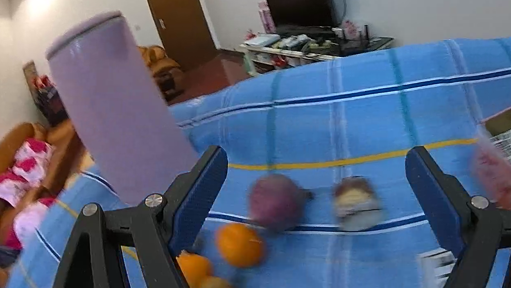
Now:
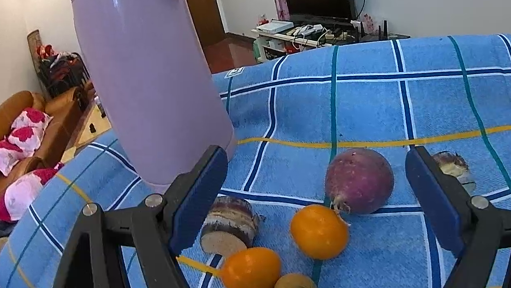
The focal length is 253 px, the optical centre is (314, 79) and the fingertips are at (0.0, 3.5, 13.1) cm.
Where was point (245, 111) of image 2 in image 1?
[203, 137]
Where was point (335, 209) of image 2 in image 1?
[253, 226]
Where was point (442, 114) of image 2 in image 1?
[375, 133]
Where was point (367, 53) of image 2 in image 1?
[305, 76]
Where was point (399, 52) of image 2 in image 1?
[336, 73]
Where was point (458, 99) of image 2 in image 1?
[393, 116]
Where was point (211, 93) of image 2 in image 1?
[171, 124]
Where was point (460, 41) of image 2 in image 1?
[400, 54]
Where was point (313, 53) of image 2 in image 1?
[259, 80]
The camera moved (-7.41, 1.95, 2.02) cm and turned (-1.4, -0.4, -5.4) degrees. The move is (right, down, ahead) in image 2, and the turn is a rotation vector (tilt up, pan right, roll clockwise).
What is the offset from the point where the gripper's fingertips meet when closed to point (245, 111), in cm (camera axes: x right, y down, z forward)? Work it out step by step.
In image 1: (203, 137)
Lens distortion: too large to triangulate
Depth ≈ 32.1 cm
Right of the camera ≈ -9.1 cm
Down from the camera ≈ 4.2 cm
From the fingertips = (right, down, depth) - fingertips = (-9.1, 4.2, 32.1) - (0.0, 3.5, 13.1) = (-9.1, 0.7, 19.0) cm
Between the fingers? no
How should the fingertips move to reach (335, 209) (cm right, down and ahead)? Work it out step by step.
In image 1: (253, 226)
Lens distortion: too large to triangulate
Depth ≈ 15.2 cm
Right of the camera ≈ 1.4 cm
Down from the camera ≈ 8.6 cm
From the fingertips = (right, down, depth) - fingertips = (1.4, 8.6, 15.2) - (0.0, 3.5, 13.1) = (1.4, 5.1, 2.1) cm
Between the fingers? no
